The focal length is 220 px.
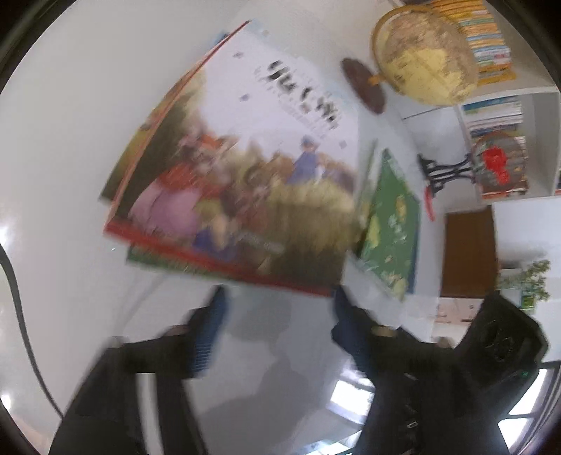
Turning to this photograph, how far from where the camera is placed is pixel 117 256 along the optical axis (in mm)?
106

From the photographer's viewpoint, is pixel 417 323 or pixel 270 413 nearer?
pixel 270 413

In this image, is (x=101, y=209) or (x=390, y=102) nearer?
(x=101, y=209)

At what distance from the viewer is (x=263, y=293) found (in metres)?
0.17

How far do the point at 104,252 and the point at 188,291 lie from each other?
0.06m

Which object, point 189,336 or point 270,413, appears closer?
point 189,336

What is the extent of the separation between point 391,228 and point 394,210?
0.109ft

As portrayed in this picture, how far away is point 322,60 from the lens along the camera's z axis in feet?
0.87

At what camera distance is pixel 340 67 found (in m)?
0.30

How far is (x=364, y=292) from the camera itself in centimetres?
26.4

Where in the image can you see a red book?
(196, 250)

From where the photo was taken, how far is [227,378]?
142 mm

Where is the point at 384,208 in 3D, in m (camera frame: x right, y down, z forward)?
(0.155, -0.036, 0.287)

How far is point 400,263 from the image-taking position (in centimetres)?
31.8

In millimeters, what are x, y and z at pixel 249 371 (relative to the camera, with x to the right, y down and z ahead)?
(-25, 118, 155)

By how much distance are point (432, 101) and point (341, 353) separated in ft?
1.36

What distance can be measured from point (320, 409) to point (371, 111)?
50.1 centimetres

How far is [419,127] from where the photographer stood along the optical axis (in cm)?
46.2
